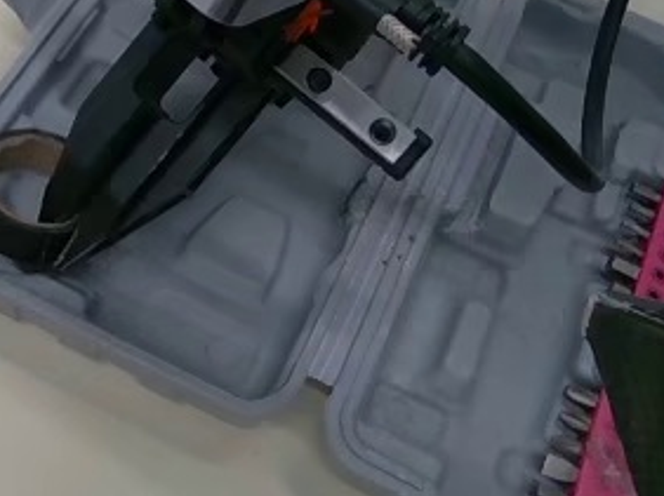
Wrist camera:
Operator: If you measured from the camera, would the point at (601, 231) or the point at (436, 457) be closer?
Robot: the point at (436, 457)
Operator: how far is it the point at (611, 224) to the point at (436, 457)
[cm] Round it. Say it as you would aloud.
Robot: ten centimetres
Operator: The point at (222, 285) or the point at (620, 55): which one is farther away from the camera?
Robot: the point at (620, 55)
Operator: If you measured straight from the point at (601, 231) to the point at (222, 285) with a ruler, what would you get, in cm? Round it. Say it as you would aloud.
Robot: twelve centimetres
Operator: how far away is the point at (479, 287) from the point at (620, 55)
[cm] Round it. Say it as you would aloud.
Robot: twelve centimetres
